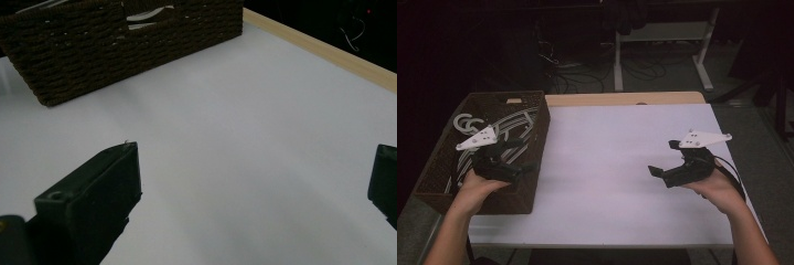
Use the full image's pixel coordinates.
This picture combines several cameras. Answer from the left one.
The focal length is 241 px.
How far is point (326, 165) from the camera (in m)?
0.28
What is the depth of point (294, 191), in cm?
25.6
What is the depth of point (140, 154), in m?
0.29
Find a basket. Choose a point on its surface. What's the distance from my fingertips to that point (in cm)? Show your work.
Where the fingertips would meet: at (248, 146), depth ~ 11.2 cm
Basket: at (124, 44), depth ~ 36.4 cm
Ahead = object depth - fingertip depth = 36.4 - 11.2 = 25.2 cm
Right of the fingertips ~ -17.0 cm
Down from the fingertips ~ -14.0 cm
Distance = sqrt(ahead**2 + right**2 + down**2) = sqrt(25.2**2 + (-17.0)**2 + (-14.0)**2) = 33.5 cm
